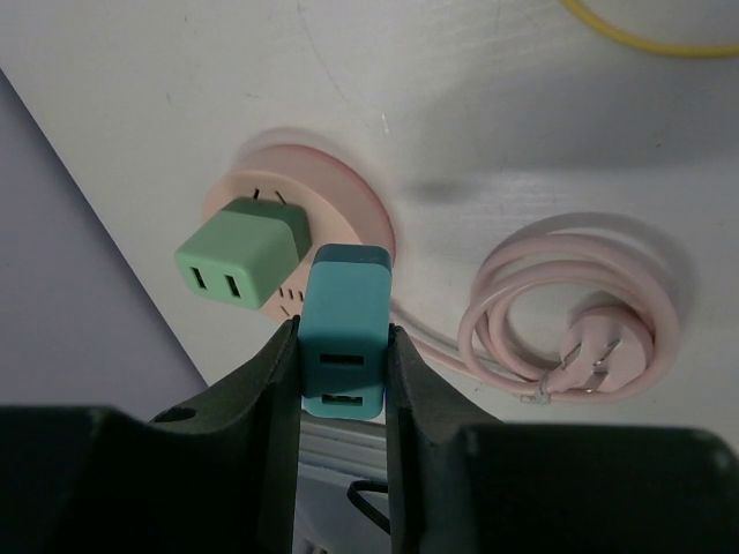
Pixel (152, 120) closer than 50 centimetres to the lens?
yes
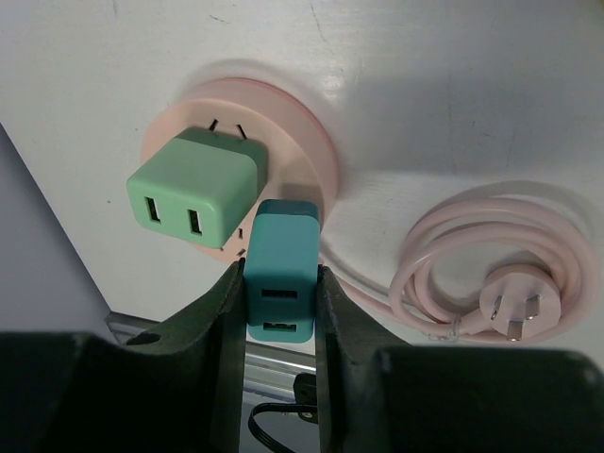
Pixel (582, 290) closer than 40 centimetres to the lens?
yes
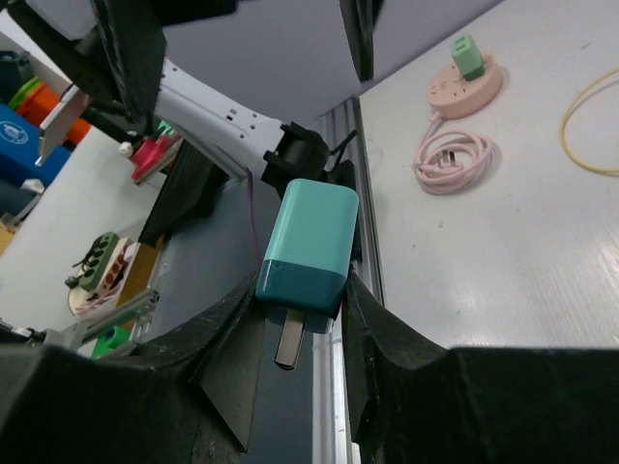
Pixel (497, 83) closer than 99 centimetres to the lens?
yes
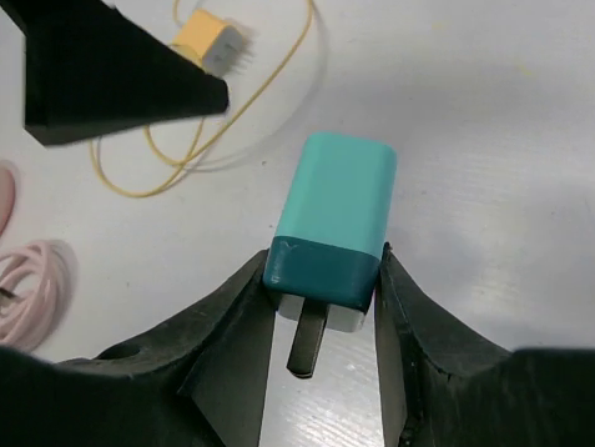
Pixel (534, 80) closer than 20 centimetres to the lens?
no
